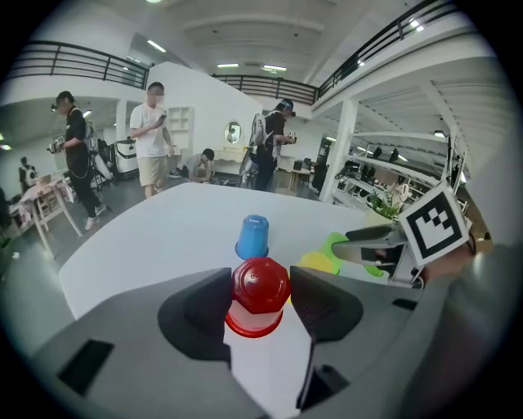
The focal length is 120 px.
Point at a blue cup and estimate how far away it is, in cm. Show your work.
Location: (251, 245)
Edge pixels: (239, 237), (267, 237)
Apparent size = 267 − 239 = 28 px
Real size ≈ 5.2 cm
Distance = focal length × real size ÷ apparent size = 120 × 5.2 ÷ 28 = 22.3 cm
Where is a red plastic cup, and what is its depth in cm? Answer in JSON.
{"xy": [262, 284], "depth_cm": 8.2}
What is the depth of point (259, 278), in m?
0.084
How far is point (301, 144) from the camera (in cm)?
566.3
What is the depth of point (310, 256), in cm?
16.9
